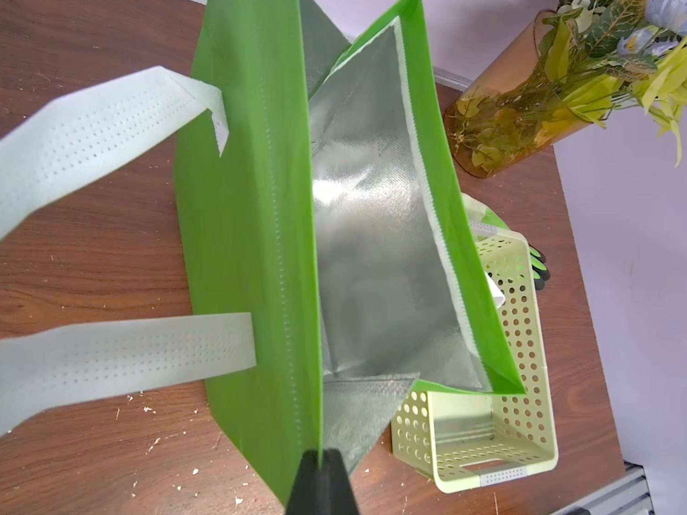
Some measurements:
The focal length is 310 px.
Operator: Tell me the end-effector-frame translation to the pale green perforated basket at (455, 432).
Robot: 205 millimeters right; 297 millimeters down; 240 millimeters forward
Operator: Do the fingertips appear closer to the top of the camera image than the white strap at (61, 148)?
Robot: no
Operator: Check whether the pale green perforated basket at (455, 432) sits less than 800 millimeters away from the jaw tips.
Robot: yes
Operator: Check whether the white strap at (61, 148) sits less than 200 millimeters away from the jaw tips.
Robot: yes
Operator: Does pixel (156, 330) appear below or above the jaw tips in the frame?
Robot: above
